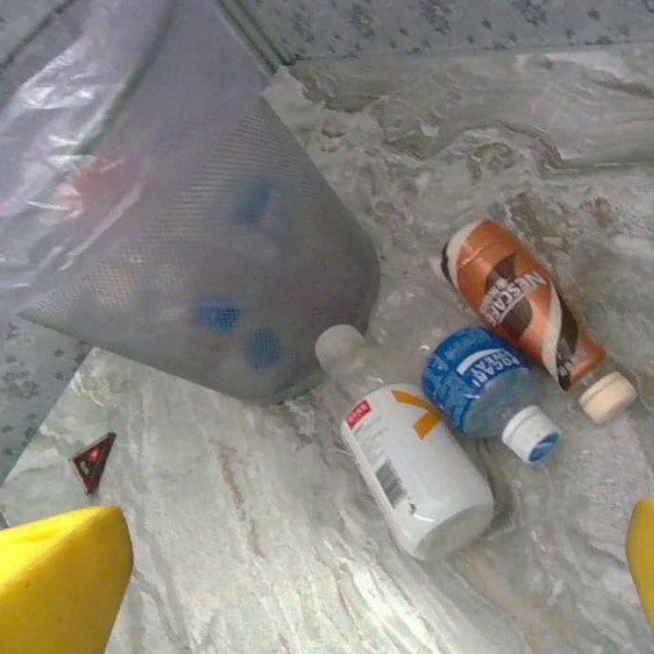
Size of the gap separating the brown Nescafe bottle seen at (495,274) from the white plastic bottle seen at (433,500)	7 centimeters
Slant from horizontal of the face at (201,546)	0 deg
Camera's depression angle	45 deg
